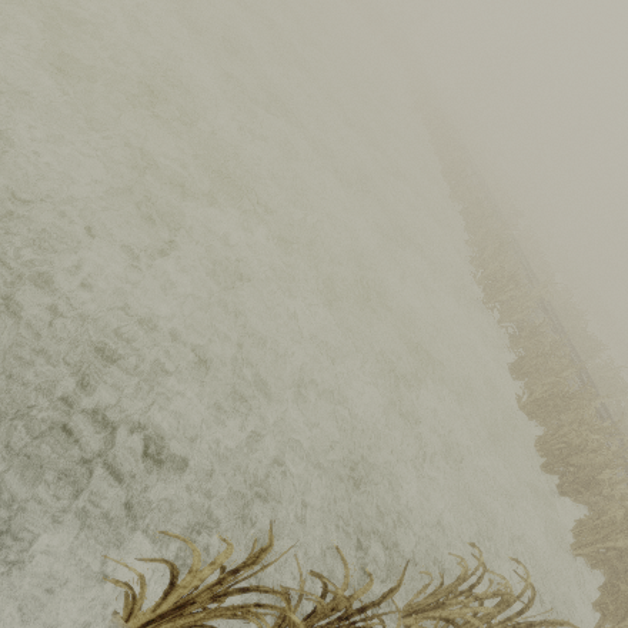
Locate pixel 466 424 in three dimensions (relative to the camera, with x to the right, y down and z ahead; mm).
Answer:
(3319, 2379, 9956)

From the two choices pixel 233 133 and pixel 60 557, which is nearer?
pixel 60 557

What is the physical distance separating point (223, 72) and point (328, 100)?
7.47 m

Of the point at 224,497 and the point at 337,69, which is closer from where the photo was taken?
the point at 224,497

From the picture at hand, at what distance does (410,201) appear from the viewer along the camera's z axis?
18.4 m

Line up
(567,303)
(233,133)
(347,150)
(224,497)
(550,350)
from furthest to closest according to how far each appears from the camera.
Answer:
(567,303) > (347,150) > (550,350) > (233,133) > (224,497)

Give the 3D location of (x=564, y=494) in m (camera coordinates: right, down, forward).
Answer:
(5.98, 4.27, 10.93)

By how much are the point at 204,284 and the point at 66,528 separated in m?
3.45

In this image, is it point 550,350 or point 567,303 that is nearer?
point 550,350

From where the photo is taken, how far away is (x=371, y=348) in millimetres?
8805

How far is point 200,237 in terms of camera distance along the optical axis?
6893 millimetres

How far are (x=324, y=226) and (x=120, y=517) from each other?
26.0ft

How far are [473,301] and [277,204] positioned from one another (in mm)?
9811

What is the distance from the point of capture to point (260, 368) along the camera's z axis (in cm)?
619

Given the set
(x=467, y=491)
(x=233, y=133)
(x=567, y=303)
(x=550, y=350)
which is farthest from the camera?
(x=567, y=303)

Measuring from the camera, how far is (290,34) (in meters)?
19.1

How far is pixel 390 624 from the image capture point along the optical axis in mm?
5277

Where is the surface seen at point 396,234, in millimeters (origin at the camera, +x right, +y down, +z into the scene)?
(2643, -2553, 14384)

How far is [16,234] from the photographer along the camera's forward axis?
15.2 ft

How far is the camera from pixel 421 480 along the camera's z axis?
746 centimetres

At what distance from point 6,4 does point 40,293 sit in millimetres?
5245

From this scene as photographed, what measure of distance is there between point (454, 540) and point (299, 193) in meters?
7.65
